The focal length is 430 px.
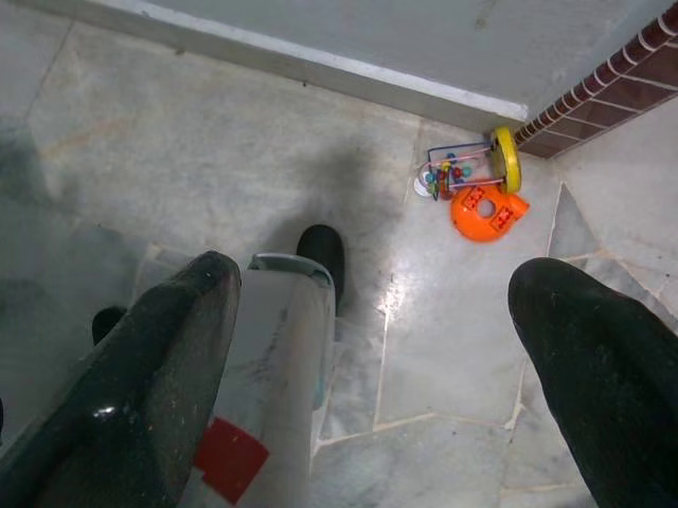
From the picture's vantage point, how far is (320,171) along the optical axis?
60.8 cm

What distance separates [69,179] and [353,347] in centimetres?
49.5

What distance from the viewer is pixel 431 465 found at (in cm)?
61.9

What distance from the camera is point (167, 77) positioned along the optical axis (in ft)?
2.013

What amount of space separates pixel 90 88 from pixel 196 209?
0.786 feet

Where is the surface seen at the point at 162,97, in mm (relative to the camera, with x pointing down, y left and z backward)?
(-216, 258, -616)

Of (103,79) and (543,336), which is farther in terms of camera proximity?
(103,79)

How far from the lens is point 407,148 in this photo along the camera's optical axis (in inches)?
23.47

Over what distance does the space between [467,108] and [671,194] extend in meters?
0.323

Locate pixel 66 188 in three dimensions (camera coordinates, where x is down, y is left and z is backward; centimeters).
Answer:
(-8.6, 41.3, -63.8)

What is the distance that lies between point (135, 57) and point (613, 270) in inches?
29.64

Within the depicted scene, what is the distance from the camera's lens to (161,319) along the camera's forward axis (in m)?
0.067

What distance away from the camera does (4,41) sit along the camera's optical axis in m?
0.635

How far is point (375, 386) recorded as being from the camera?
621 mm

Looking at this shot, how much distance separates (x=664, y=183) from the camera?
584mm

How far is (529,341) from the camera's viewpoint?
0.307 feet

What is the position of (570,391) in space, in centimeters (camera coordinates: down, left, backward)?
(2.7, -4.2, -7.7)

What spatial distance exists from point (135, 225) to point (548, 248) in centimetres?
60.1

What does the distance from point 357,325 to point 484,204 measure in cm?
24.8

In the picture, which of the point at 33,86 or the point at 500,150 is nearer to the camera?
the point at 500,150

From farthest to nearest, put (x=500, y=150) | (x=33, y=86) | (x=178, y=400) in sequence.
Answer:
(x=33, y=86)
(x=500, y=150)
(x=178, y=400)

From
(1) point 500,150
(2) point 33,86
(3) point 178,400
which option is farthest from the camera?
(2) point 33,86
